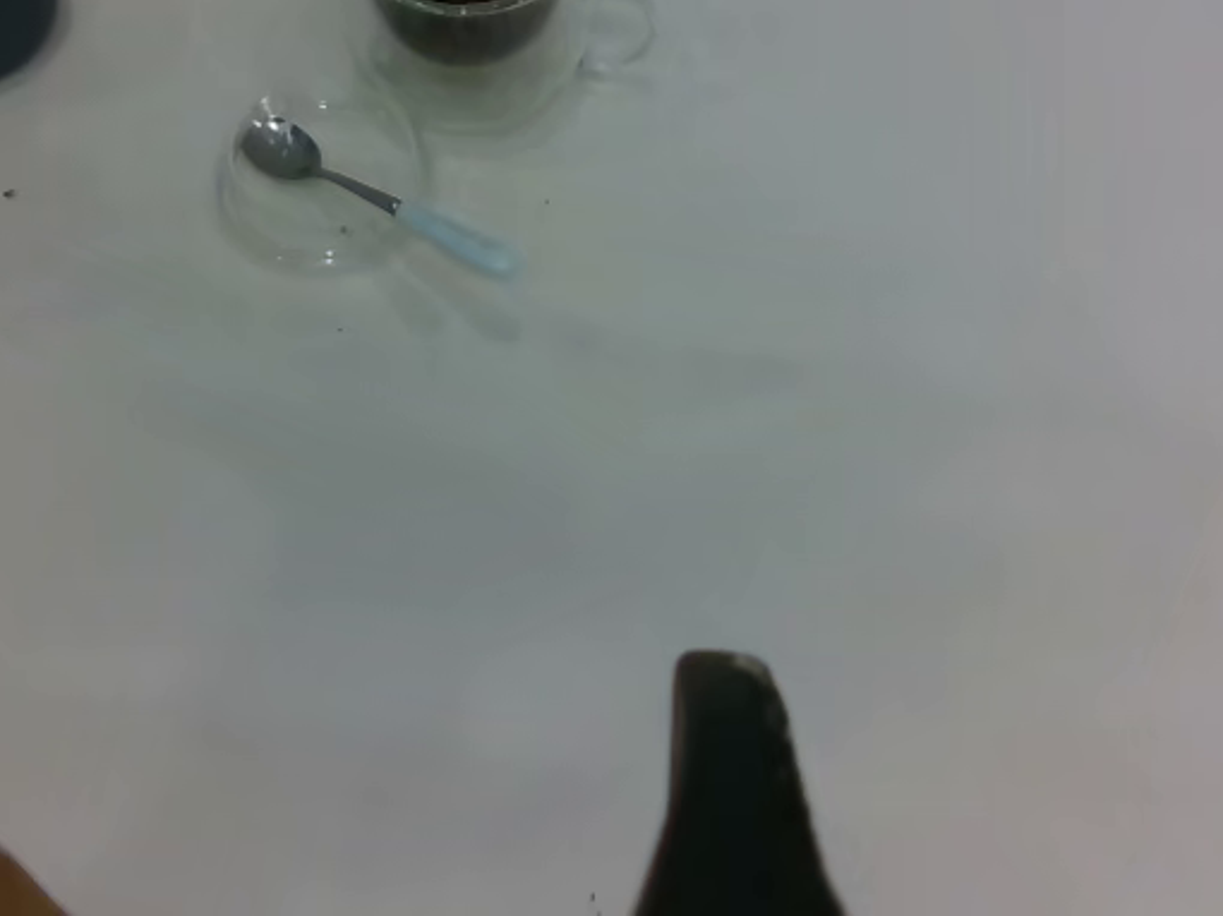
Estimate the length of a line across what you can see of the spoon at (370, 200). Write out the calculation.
Physical size ≈ 12.5 cm
Endpoints: (242, 127), (504, 277)
Apparent size = √((504 - 242)² + (277 - 127)²) = 302 px
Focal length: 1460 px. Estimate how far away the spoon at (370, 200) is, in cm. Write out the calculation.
Depth = focal length × physical size / apparent size = 1460 × 12.5 / 302 = 60.4 cm
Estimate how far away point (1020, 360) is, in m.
0.546
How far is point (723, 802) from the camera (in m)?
0.098
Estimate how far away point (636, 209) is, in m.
0.581
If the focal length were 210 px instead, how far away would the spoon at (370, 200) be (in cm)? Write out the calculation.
Depth = focal length × physical size / apparent size = 210 × 12.5 / 302 = 8.7 cm
